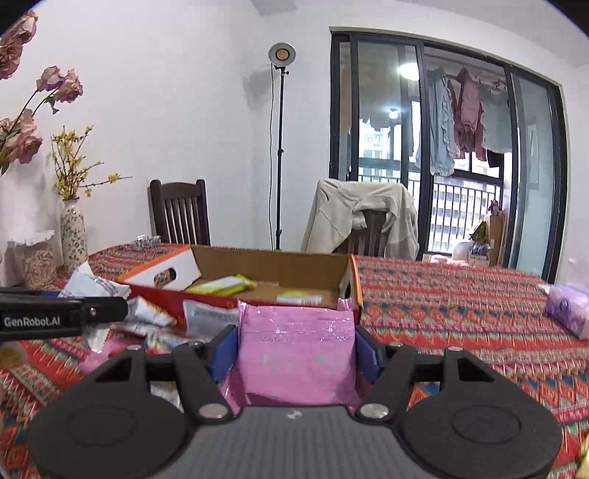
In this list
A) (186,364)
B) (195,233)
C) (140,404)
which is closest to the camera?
(140,404)

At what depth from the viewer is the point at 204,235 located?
1.32 metres

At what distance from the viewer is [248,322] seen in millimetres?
131

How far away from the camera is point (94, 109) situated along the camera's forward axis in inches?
23.26

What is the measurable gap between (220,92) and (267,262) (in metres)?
1.39

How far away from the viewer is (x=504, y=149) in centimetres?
215.2

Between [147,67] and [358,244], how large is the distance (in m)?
1.25

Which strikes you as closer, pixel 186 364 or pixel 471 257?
pixel 186 364

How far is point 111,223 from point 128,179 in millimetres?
180

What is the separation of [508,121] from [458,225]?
1.72 metres

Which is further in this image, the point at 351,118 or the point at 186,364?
the point at 351,118

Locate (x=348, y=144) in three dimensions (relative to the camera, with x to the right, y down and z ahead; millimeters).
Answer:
(415, -943, 1946)

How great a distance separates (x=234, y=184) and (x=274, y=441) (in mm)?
1802

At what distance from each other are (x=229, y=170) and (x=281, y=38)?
48.82 inches

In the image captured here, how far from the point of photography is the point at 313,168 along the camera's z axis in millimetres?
1929

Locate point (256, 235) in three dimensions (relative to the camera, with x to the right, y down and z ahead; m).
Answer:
(-0.297, -0.236, 2.086)

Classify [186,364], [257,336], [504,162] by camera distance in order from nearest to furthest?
[186,364] < [257,336] < [504,162]

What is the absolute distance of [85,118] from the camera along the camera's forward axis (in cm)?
56.9

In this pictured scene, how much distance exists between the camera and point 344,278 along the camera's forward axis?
487 millimetres

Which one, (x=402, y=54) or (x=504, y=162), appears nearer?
(x=402, y=54)

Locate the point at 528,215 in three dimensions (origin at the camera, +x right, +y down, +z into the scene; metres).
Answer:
(2.088, -0.454, 1.759)

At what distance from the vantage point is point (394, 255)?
3.971ft

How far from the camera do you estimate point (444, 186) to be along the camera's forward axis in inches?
129.58
